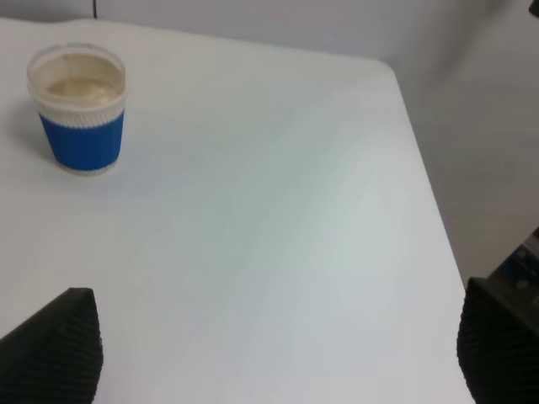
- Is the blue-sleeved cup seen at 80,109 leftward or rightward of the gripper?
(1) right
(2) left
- 2
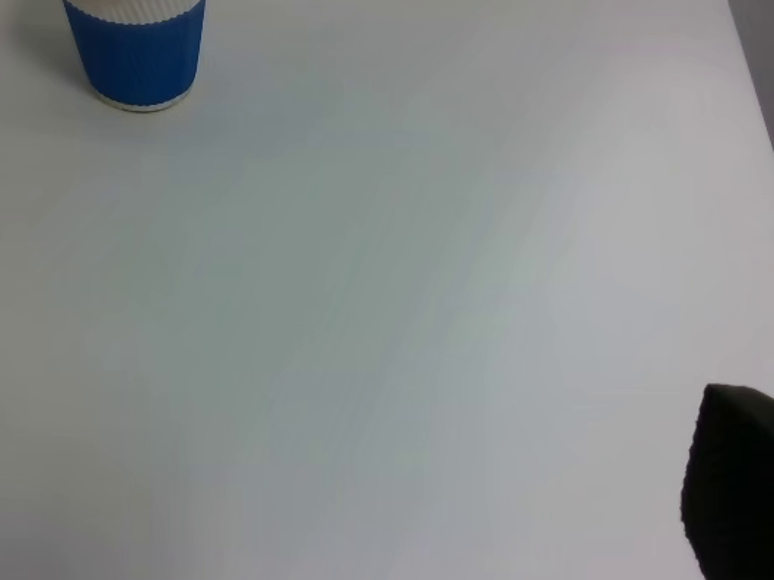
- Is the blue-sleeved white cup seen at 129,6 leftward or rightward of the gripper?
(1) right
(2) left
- 2
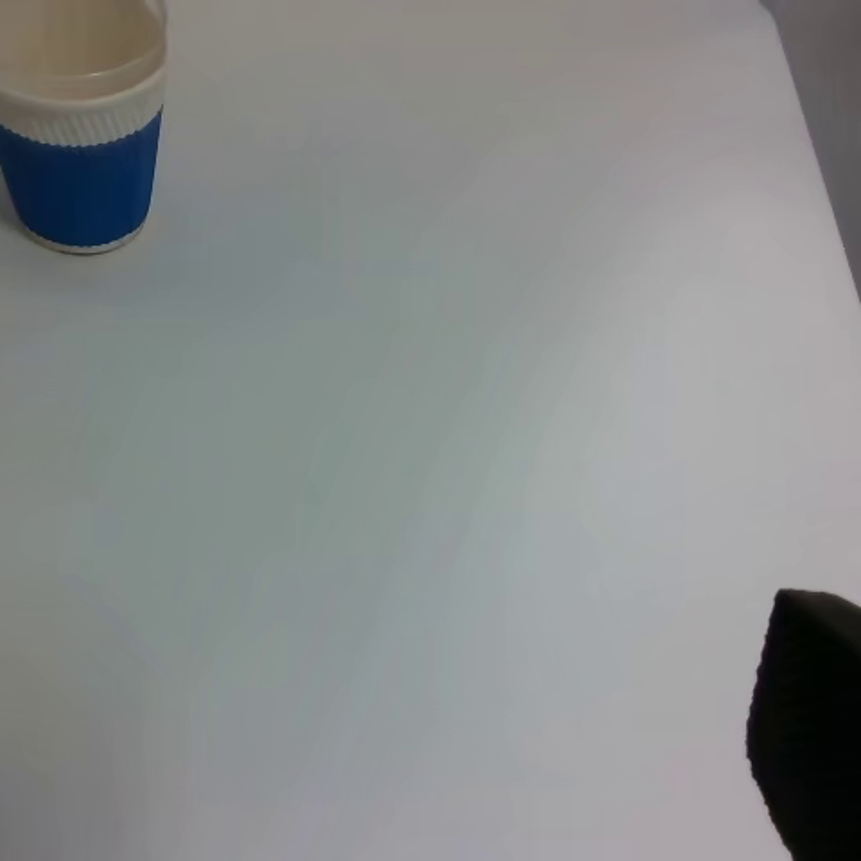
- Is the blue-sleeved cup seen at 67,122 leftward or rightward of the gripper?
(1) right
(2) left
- 2
